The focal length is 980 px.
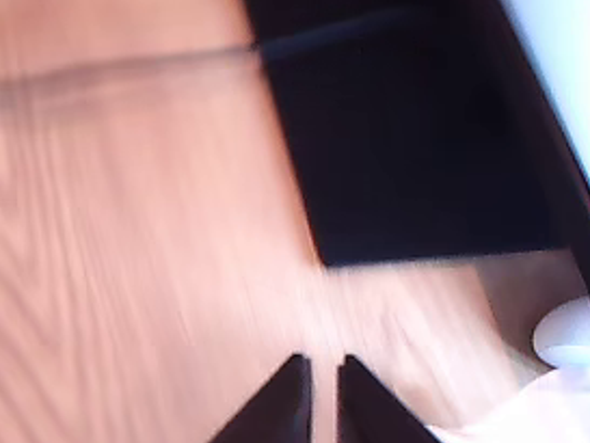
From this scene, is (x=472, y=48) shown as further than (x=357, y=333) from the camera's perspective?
Yes

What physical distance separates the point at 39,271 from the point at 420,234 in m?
0.17

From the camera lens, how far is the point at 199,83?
45.4 cm

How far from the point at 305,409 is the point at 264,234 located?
12.25 inches

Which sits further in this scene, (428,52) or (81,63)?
(428,52)

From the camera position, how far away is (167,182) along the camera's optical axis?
1.381ft

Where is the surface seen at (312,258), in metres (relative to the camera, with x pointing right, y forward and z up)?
(0.008, 0.433, -0.016)

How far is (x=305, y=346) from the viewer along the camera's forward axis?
1.348 feet

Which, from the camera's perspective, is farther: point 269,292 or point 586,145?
point 269,292

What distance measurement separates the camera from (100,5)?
0.45 m

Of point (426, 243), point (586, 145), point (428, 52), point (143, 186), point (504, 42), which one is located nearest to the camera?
point (586, 145)

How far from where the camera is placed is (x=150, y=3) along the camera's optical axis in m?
0.47

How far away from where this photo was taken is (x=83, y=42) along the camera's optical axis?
1.437ft

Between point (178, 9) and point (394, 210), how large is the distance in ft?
0.47

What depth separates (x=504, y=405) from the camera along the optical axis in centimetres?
43.9

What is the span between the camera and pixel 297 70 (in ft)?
1.56

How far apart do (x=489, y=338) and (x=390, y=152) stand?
0.10 m

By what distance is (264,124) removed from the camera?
459mm

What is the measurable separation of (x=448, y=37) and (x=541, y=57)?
17.5 centimetres

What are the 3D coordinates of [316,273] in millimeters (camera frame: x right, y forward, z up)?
(9, 430, -23)

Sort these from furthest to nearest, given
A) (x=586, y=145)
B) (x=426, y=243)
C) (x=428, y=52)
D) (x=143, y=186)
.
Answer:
(x=428, y=52)
(x=426, y=243)
(x=143, y=186)
(x=586, y=145)

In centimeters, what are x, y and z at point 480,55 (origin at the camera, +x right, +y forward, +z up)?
(10.2, 53.4, 9.2)

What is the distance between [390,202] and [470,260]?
50 mm
